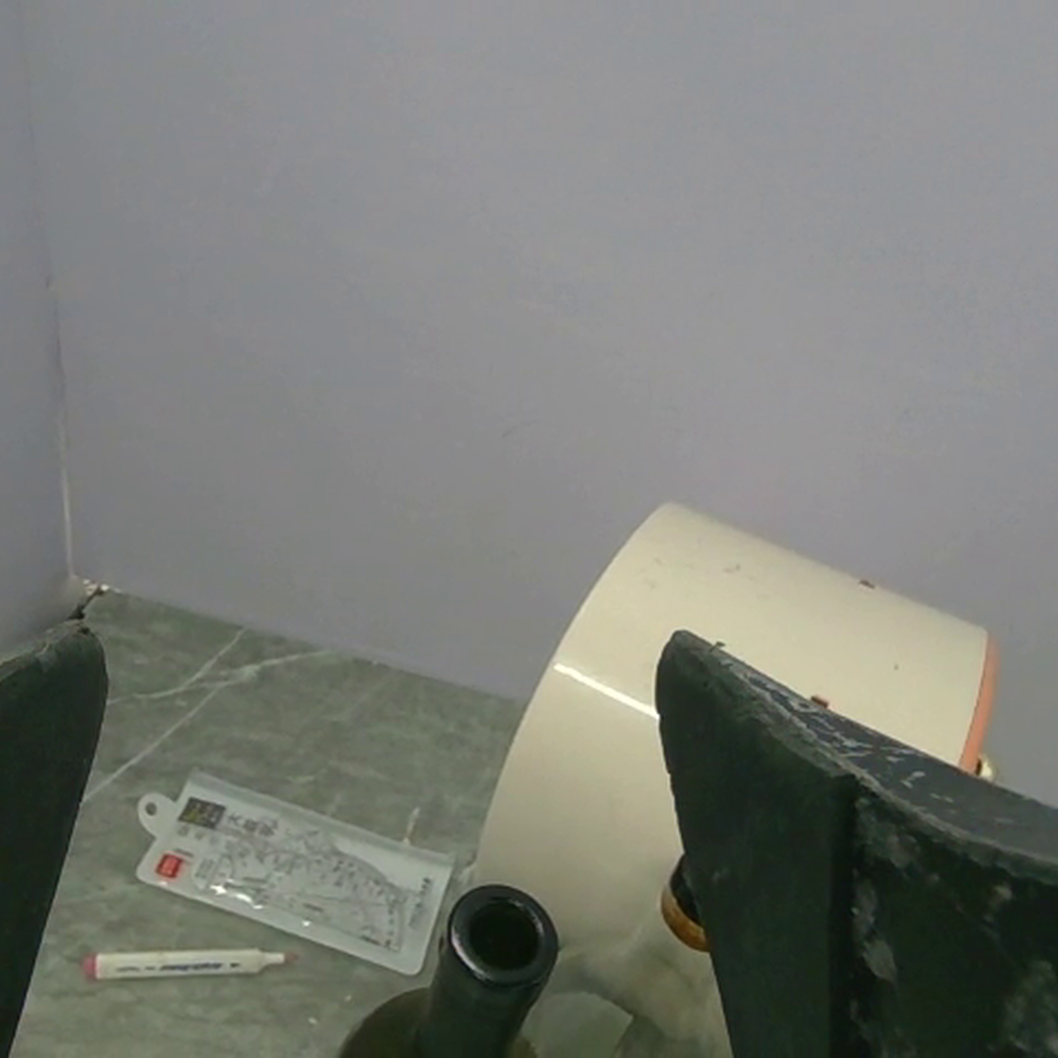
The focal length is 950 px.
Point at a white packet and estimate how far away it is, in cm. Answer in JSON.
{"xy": [245, 854], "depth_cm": 57.5}
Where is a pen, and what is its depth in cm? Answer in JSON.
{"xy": [117, 964], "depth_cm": 51.2}
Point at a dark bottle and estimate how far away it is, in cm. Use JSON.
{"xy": [468, 1008], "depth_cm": 24.6}
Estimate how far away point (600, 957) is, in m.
0.438
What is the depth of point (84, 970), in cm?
50.9
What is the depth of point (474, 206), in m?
0.538
